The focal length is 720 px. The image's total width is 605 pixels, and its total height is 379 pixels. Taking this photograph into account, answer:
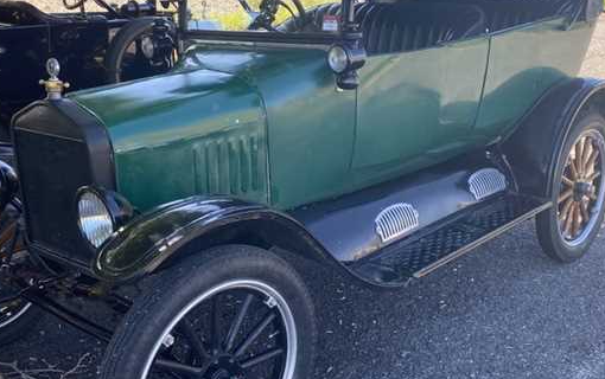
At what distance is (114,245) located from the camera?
7.48 ft

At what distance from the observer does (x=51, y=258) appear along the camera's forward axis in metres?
2.80

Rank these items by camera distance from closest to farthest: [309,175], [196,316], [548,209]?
[196,316], [309,175], [548,209]

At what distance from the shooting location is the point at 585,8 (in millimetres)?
4376

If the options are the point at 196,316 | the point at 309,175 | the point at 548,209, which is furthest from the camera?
the point at 548,209

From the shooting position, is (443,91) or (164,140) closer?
(164,140)

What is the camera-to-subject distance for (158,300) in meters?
2.17

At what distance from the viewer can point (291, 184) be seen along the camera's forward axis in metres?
3.13

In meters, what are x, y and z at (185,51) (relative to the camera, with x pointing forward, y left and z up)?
(3.65, 0.60, 0.70)

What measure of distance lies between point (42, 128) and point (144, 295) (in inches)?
34.1

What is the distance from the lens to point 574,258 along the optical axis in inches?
166

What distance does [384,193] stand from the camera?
11.6 ft

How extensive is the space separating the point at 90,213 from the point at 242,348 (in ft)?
2.29

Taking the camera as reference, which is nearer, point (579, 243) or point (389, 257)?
point (389, 257)

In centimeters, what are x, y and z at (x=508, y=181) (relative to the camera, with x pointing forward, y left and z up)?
(412, -116, 4)

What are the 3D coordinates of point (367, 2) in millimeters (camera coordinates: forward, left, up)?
(4536, -405, 1175)

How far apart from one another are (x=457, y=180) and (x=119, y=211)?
2.04m

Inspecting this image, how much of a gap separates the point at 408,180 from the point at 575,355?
3.73 feet

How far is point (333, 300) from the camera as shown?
3.75 metres

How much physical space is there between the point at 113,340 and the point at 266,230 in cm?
71

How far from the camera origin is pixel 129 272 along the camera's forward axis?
216 centimetres

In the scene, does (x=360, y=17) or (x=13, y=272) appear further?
(x=360, y=17)

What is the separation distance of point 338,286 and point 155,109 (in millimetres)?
1641
